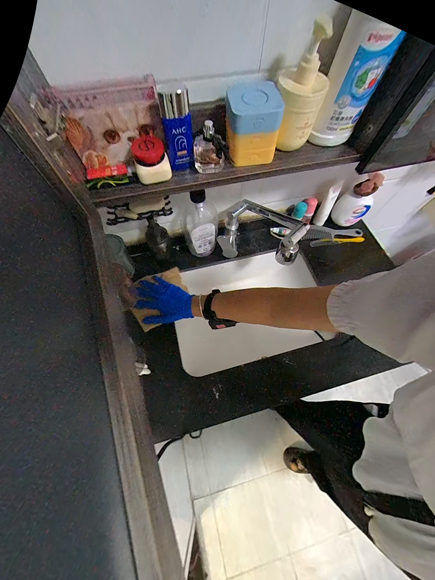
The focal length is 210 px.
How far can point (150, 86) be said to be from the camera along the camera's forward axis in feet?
0.973

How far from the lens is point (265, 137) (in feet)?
1.123

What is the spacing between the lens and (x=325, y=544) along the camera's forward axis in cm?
97.4

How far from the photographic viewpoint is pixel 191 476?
3.440ft

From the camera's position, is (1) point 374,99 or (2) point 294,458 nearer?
(1) point 374,99

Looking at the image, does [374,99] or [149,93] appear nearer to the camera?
[149,93]

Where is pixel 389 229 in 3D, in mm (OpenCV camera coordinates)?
(857, -301, 1042)

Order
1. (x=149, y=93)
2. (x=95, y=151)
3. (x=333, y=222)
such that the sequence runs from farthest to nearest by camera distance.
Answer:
(x=333, y=222)
(x=95, y=151)
(x=149, y=93)

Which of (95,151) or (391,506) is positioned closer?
(95,151)

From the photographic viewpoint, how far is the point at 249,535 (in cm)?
99.1

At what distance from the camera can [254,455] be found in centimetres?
111.5

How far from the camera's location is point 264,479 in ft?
3.496

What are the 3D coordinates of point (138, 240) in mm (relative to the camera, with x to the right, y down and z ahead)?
(-230, -145, 609)

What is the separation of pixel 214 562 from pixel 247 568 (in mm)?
152

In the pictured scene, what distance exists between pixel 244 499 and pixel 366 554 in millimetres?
569

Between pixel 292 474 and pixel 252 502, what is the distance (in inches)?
9.24

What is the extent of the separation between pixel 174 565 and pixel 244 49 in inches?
26.26

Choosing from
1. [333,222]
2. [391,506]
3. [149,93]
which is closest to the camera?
[149,93]

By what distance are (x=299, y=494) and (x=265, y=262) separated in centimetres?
118.5

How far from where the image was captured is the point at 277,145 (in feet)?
1.244

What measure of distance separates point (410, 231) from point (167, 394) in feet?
4.363

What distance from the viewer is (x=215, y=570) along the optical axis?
0.925 metres

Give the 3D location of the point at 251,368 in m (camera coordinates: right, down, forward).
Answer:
(0.087, 0.200, 0.532)
